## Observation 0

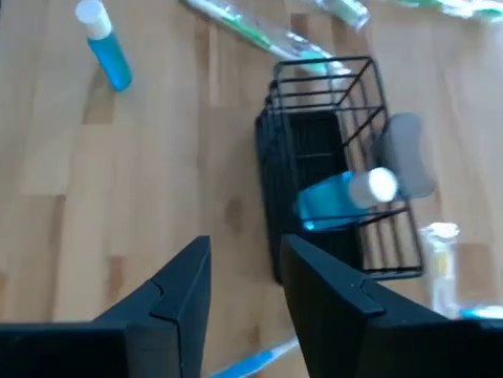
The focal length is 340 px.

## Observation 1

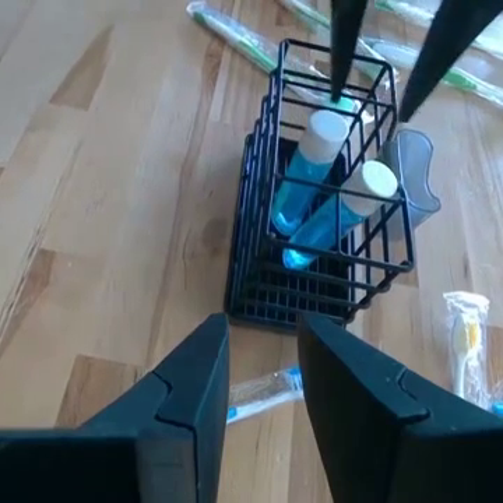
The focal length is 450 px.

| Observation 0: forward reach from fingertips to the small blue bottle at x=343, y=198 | 12.9 centimetres |
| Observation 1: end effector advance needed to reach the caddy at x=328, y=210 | 14.4 centimetres |
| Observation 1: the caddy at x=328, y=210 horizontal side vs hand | right |
